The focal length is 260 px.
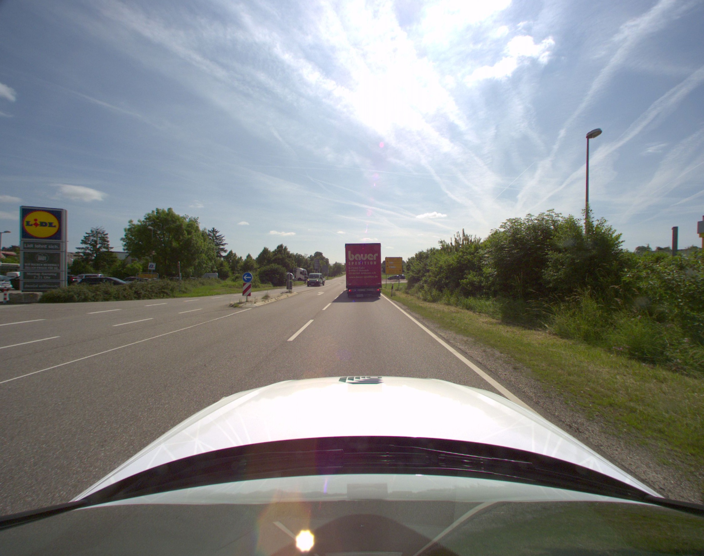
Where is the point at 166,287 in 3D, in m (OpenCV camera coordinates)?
(-15.51, 0.92, 21.47)

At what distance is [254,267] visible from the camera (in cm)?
6297

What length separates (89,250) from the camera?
2599 inches

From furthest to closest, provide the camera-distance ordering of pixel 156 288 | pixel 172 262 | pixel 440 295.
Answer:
pixel 172 262 > pixel 156 288 > pixel 440 295

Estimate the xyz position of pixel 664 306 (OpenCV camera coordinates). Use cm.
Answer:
(589, 57, 505)

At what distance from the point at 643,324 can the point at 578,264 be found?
10.7ft

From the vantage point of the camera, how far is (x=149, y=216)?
25.4 metres

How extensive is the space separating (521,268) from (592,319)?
350 centimetres

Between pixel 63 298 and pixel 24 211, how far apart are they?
6.37m

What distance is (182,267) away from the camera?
2696cm

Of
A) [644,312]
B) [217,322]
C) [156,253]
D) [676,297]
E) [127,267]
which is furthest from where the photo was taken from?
[127,267]

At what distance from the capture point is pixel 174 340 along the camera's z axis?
644 cm

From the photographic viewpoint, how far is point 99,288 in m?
17.9

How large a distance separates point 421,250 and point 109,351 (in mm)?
34374

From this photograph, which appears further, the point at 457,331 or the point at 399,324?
the point at 399,324

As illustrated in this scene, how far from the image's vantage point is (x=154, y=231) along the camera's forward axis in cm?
2522

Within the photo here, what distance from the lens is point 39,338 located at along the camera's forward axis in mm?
6853

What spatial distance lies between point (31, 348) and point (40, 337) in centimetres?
169

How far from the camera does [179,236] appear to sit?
2646 cm

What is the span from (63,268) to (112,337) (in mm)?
16781

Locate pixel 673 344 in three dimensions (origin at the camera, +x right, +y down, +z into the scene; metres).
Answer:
(5.47, 1.16, 4.55)

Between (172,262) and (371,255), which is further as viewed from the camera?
(172,262)

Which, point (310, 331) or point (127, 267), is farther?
point (127, 267)
